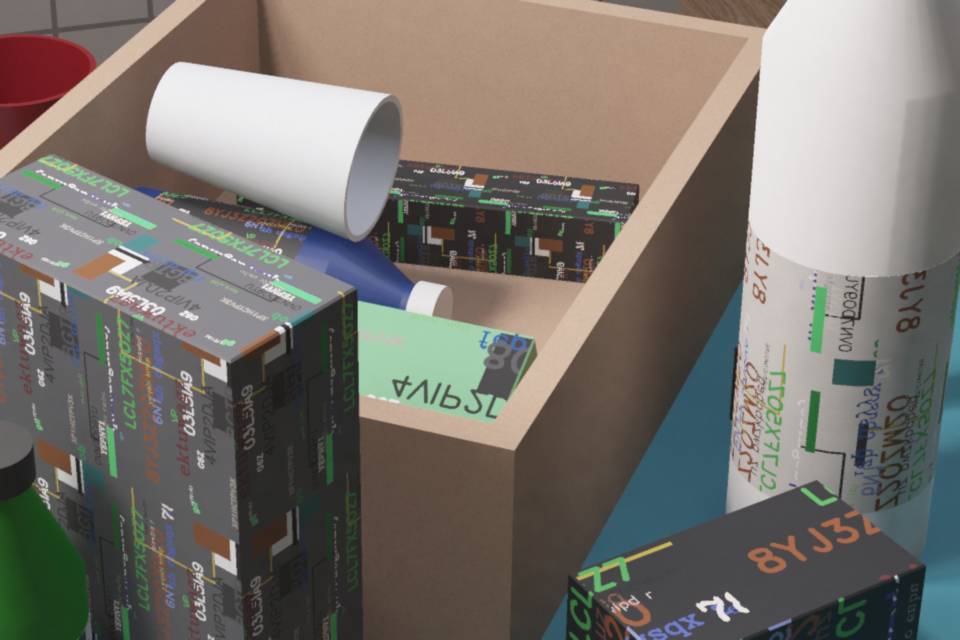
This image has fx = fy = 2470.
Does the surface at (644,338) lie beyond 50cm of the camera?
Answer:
yep
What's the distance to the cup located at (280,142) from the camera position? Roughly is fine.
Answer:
roughly 113cm
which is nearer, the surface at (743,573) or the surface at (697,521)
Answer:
the surface at (743,573)
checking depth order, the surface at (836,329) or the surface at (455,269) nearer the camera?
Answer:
the surface at (836,329)
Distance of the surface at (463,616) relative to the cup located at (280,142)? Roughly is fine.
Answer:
roughly 27cm
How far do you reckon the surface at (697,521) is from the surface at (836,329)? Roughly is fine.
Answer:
roughly 14cm
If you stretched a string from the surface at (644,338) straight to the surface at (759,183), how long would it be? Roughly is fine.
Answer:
roughly 13cm
